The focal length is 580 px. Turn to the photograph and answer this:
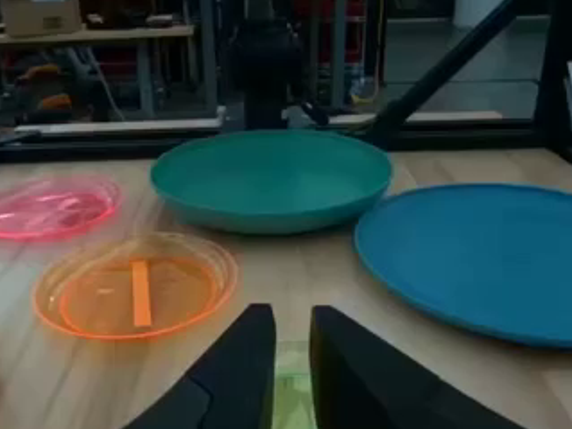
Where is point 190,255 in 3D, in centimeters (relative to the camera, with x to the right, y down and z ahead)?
(-8.5, 3.7, 50.8)

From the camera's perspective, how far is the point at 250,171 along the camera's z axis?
0.67 metres

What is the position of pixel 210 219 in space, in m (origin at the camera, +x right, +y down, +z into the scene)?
(-0.070, 0.005, 0.528)

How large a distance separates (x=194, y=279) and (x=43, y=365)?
0.14 m

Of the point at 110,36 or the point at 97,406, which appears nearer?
the point at 97,406

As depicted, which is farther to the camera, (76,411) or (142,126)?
(142,126)

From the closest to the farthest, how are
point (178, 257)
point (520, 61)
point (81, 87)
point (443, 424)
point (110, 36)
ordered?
point (443, 424)
point (178, 257)
point (110, 36)
point (81, 87)
point (520, 61)

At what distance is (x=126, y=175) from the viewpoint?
0.70 meters

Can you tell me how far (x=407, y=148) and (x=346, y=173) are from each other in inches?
6.60

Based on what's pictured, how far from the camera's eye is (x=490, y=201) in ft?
1.92

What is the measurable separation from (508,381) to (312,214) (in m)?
0.22

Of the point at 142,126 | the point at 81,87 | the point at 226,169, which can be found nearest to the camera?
the point at 226,169

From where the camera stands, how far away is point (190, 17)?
303.3 centimetres

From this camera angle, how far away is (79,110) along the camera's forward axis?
2.83 metres

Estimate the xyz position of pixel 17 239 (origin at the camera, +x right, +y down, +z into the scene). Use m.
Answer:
(-0.258, 0.024, 0.539)

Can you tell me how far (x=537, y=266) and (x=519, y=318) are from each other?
85 millimetres

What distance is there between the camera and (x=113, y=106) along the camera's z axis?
10.227ft

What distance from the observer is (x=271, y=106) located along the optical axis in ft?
2.40

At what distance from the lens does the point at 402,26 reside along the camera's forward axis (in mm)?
5264

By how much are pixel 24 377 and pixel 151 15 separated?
298.3 cm

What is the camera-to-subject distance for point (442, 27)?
531.2 centimetres

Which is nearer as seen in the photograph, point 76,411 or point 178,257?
point 76,411

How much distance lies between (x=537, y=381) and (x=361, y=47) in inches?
142.31
